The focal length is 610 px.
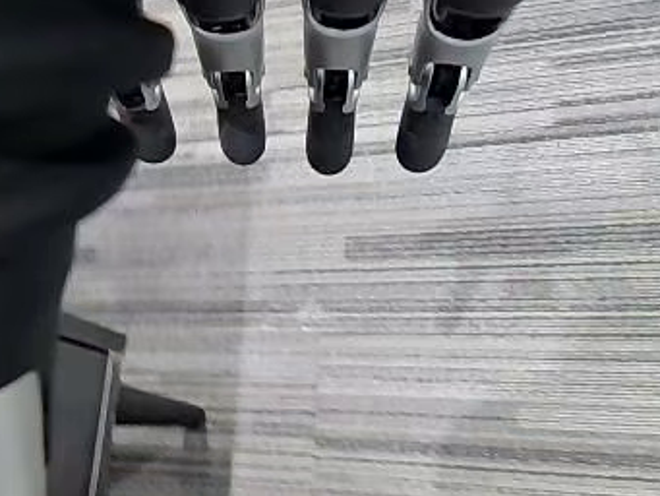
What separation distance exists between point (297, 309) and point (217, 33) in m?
0.540

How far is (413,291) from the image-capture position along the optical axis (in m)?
0.650

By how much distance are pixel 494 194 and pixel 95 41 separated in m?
0.639

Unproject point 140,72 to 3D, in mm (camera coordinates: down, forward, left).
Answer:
(-20, 72, 22)

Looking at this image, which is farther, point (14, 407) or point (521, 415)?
point (521, 415)

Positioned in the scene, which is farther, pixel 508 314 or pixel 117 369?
pixel 508 314

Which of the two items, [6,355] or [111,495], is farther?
[111,495]

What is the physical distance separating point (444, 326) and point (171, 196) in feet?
1.241

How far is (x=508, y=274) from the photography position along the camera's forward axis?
63.4 cm

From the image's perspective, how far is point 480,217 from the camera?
0.663 metres

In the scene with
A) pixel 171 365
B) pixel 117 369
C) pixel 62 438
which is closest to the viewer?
pixel 62 438

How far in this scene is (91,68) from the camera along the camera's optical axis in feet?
0.204

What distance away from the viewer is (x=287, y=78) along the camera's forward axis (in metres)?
0.788

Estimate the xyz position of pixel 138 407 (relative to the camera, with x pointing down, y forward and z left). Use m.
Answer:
(0.144, 0.526, 0.172)

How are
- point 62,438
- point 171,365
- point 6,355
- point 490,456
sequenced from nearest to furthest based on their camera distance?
1. point 6,355
2. point 62,438
3. point 490,456
4. point 171,365

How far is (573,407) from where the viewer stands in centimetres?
57.6

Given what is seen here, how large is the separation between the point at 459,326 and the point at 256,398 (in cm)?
23.0

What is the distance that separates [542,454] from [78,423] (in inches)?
16.22

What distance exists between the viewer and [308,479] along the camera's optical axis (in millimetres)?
609

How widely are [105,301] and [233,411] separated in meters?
0.228

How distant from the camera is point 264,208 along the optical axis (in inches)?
28.82

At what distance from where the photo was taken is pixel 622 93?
2.214ft

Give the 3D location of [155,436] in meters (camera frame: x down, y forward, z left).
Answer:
(0.214, 0.664, 0.198)
